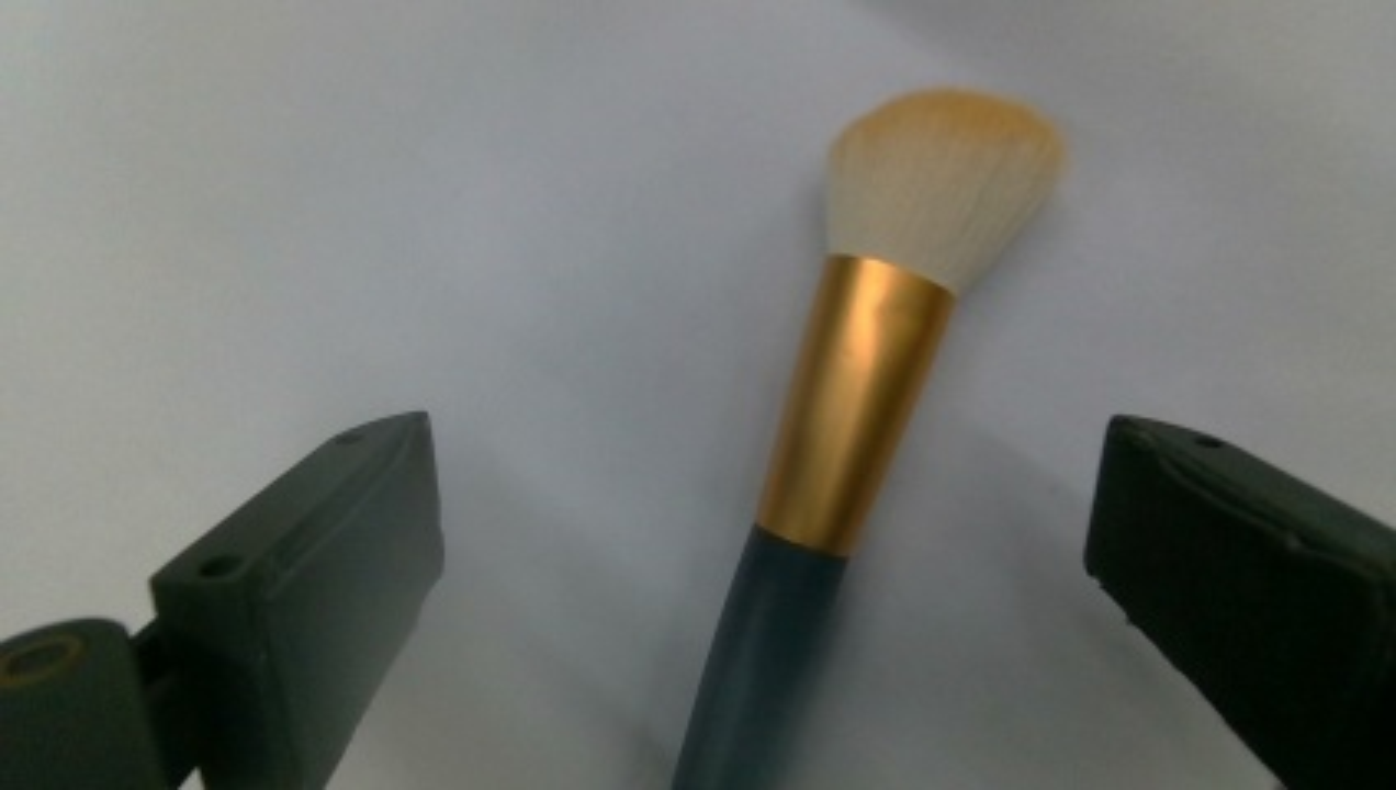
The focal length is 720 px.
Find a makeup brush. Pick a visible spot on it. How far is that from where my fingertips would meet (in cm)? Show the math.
Where the fingertips would meet: pixel (753, 435), depth ~ 11.2 cm
Makeup brush: pixel (946, 159), depth ~ 10.8 cm
Forward = object depth - fingertip depth = 10.8 - 11.2 = -0.4 cm
Right of the fingertips ~ 2.9 cm
Down from the fingertips ~ -4.2 cm
Straight-line distance = sqrt(forward**2 + right**2 + down**2) = sqrt((-0.4)**2 + 2.9**2 + (-4.2)**2) = 5.1 cm
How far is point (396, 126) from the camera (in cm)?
14.6
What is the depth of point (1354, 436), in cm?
11.5
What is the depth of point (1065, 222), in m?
0.12
